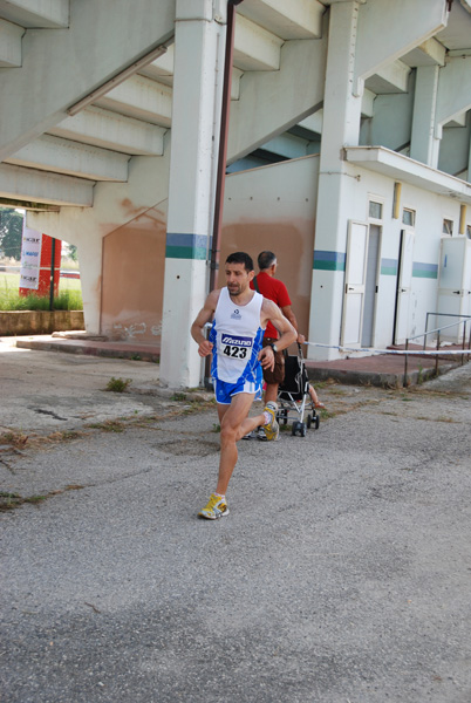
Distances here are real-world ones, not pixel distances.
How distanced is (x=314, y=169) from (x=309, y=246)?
1394 mm

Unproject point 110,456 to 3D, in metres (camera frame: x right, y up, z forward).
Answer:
(-1.14, -0.96, 7.46)

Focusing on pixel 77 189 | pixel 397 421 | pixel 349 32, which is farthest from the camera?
pixel 77 189

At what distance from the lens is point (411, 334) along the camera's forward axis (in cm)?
1867

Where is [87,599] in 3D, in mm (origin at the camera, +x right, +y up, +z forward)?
(-778, -1301, 4273)

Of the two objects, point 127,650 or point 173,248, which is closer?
point 127,650

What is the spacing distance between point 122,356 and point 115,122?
4356 millimetres

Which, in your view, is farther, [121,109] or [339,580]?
[121,109]

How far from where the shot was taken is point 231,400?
616 cm

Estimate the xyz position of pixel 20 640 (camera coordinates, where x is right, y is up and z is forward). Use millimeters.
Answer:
(-991, -1332, 3754)

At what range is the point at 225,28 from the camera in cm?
1077

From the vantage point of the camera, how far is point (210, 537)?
17.6ft

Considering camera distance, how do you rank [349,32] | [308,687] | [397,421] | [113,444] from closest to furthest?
1. [308,687]
2. [113,444]
3. [397,421]
4. [349,32]

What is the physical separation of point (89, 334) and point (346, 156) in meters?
6.74

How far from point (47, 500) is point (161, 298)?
10.8 m

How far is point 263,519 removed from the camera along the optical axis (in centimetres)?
583

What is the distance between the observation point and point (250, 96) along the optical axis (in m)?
15.1

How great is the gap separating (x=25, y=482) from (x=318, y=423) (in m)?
3.81

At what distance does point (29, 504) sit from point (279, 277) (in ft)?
33.1

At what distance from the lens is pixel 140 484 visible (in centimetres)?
655

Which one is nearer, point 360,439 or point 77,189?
point 360,439

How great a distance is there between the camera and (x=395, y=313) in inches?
684

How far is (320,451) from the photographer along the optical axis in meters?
8.17
